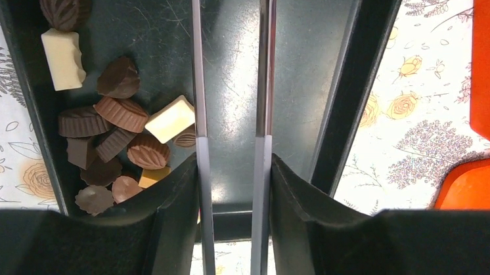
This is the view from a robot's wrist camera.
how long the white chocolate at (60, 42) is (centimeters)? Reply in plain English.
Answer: The longest visible dimension of the white chocolate at (60, 42) is 3.6 centimeters.
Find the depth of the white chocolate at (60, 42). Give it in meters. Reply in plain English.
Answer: Looking through the camera, the white chocolate at (60, 42) is about 0.169 meters away.
